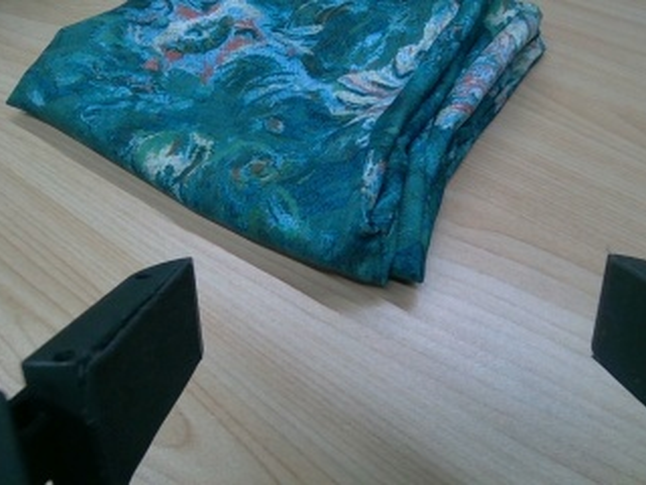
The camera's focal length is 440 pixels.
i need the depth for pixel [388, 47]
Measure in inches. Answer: The camera is 8.7 in from pixel [388, 47].
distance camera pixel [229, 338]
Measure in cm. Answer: Pixel [229, 338] sits about 15.8 cm away.
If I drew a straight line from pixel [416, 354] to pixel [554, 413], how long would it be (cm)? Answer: About 4.8 cm, straight-line.
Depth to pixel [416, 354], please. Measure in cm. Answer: The camera is 15.2 cm from pixel [416, 354].
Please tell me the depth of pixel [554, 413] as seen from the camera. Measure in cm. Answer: Depth: 13.9 cm.
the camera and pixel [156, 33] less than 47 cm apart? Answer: yep
